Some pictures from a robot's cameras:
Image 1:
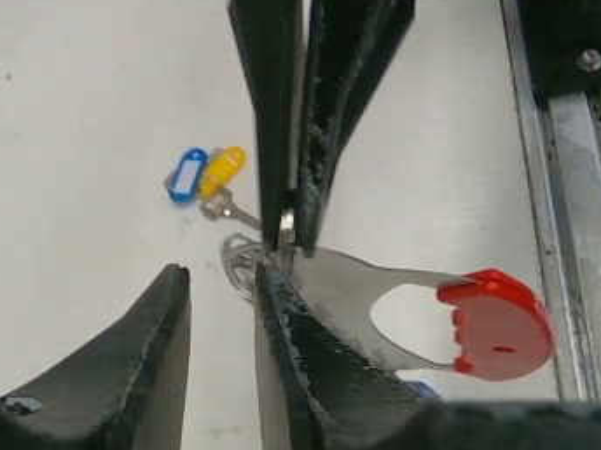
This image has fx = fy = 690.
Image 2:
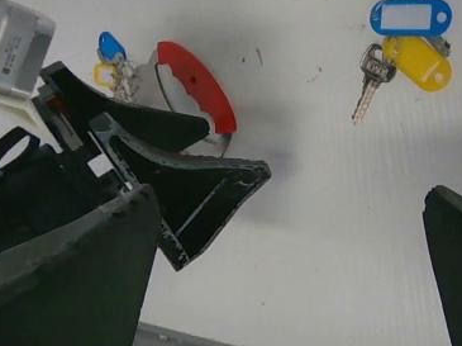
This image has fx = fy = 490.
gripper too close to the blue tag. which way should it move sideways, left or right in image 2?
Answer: left
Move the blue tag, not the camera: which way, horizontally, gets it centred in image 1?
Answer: right
